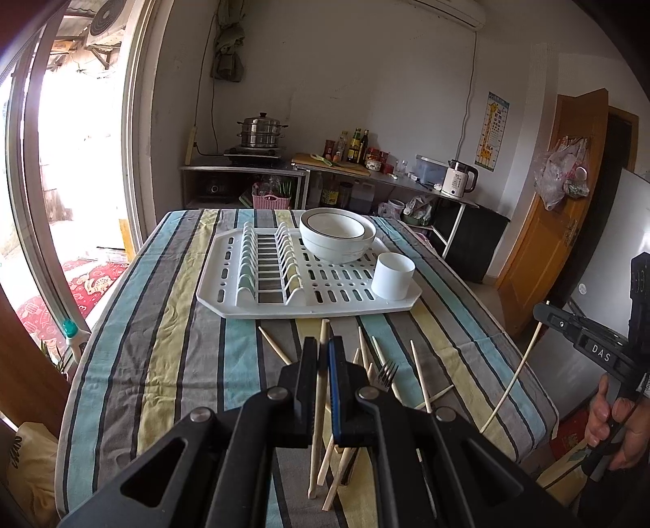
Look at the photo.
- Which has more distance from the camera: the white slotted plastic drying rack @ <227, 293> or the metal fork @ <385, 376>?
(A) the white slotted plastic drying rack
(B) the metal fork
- (A) the white slotted plastic drying rack
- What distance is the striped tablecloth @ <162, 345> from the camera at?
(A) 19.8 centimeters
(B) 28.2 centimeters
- (B) 28.2 centimeters
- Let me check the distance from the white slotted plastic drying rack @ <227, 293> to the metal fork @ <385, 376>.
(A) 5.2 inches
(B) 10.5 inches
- (B) 10.5 inches
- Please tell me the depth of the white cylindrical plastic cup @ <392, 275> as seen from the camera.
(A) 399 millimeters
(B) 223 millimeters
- (A) 399 millimeters
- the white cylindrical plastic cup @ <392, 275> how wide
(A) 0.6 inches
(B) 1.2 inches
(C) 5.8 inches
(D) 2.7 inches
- (D) 2.7 inches
